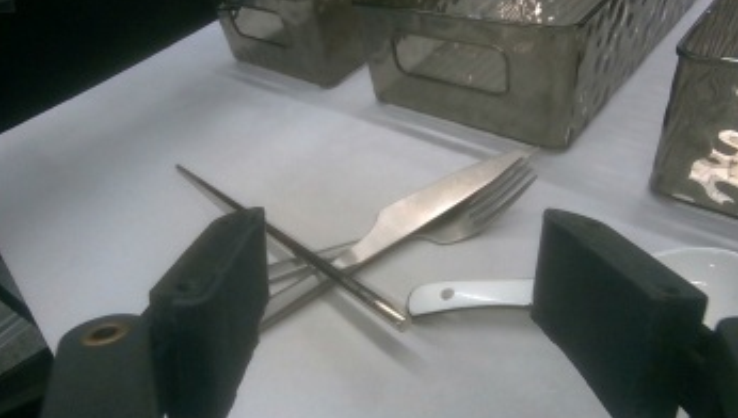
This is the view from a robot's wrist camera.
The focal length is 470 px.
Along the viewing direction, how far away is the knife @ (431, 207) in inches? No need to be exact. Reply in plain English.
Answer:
Maybe 10 in.
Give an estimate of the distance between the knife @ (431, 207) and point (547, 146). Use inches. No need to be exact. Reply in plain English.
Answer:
It comes to 3 in.
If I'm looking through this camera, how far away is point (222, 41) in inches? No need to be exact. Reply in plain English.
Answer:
About 20 in.
